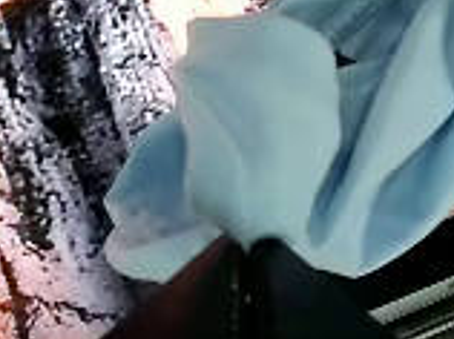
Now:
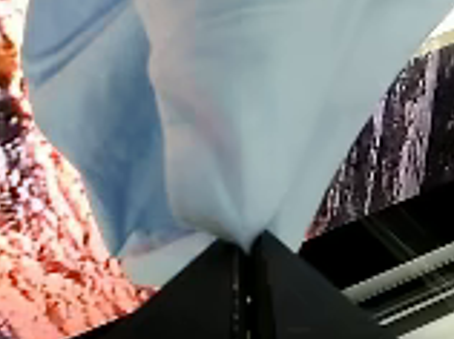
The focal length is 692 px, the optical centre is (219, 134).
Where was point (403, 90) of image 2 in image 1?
hidden
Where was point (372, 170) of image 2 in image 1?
hidden
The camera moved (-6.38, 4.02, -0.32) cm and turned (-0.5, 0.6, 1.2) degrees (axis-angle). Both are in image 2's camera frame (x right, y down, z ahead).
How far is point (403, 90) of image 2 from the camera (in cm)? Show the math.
Match in image 1: hidden, so can't triangulate
Depth by eye: about 33.5 cm
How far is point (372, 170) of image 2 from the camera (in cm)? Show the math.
Match in image 1: hidden, so can't triangulate
Depth by eye: about 34.6 cm
